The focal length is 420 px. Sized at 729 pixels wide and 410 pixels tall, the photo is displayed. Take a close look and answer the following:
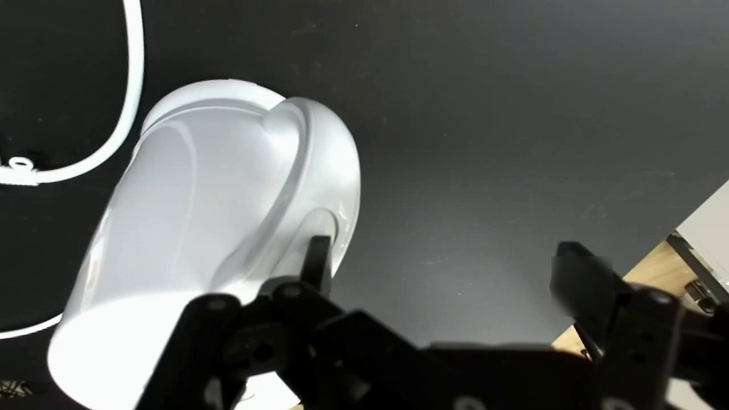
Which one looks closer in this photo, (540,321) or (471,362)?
(471,362)

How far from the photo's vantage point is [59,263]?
37.7 centimetres

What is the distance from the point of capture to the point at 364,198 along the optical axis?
37.0 cm

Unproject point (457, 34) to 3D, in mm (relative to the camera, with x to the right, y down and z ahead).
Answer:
(61, -116, 280)

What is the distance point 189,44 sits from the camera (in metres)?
0.26

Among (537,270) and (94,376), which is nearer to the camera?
(94,376)

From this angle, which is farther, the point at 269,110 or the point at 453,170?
the point at 453,170

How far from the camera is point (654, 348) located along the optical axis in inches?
3.45

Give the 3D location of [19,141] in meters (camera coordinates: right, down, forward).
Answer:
(-0.242, -0.046, 0.293)

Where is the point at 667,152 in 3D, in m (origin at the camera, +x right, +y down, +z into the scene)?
(0.271, -0.049, 0.377)

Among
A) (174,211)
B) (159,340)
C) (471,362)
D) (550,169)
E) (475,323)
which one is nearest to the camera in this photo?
(471,362)

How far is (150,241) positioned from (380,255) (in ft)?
0.88

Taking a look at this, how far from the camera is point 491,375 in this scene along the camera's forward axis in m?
0.09

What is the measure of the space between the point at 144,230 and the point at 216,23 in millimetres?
141

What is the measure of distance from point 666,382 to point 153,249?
0.18 m

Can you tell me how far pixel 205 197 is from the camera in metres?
0.20

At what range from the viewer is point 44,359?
476 millimetres

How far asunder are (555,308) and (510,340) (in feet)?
0.27

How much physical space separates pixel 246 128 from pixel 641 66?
0.953ft

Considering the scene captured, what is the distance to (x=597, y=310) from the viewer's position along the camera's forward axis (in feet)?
0.43

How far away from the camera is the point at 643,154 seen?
0.37 m

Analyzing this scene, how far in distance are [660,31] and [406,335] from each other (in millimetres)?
410

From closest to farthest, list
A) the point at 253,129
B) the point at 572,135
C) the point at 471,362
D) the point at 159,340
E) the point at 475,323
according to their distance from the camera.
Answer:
the point at 471,362, the point at 159,340, the point at 253,129, the point at 572,135, the point at 475,323
